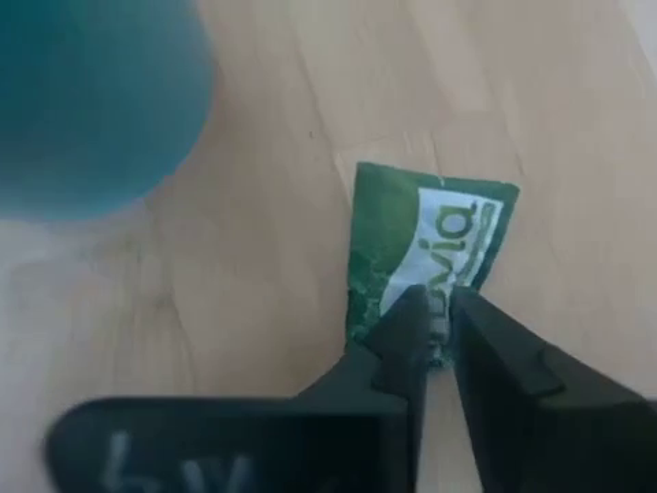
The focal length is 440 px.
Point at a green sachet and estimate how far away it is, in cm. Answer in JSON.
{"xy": [429, 218], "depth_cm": 9.4}
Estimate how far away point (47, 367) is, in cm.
9.0
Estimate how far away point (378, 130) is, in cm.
10.2
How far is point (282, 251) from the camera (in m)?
0.09
